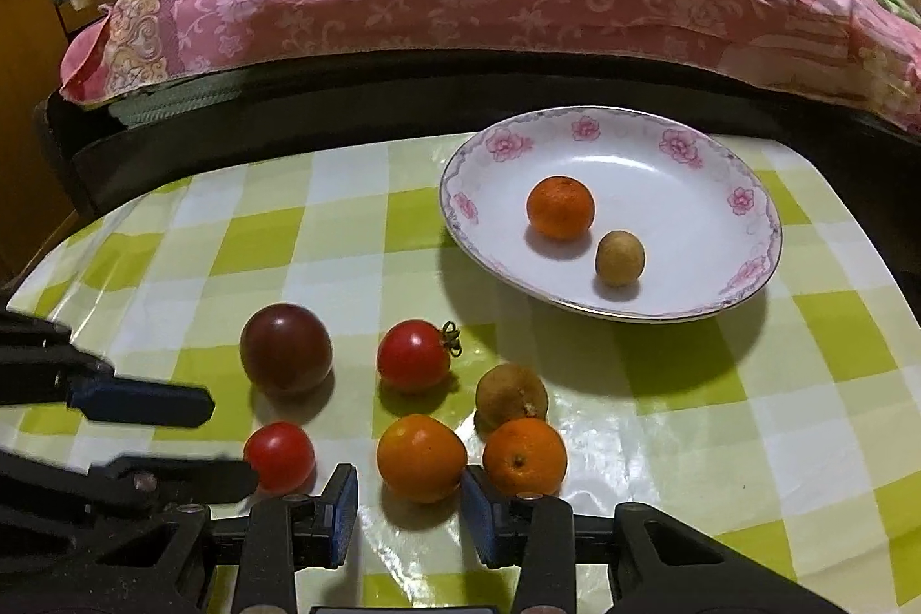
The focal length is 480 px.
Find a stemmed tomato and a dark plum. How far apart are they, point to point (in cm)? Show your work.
Stemmed tomato: pixel (413, 355), depth ≈ 19.4 cm
Dark plum: pixel (287, 348), depth ≈ 19.5 cm
Offset across the image ≈ 5.2 cm
Depth offset = 19.5 − 19.4 = 0.1 cm
Total distance = √(offset across the image² + depth offset²) = √(5.2² + 0.1²) = 5.2 cm
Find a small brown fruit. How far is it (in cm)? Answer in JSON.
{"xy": [619, 257], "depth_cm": 19.9}
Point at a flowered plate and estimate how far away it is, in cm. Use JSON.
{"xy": [586, 128], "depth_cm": 27.3}
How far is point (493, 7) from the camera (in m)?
0.258
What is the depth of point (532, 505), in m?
0.097
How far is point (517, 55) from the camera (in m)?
0.280
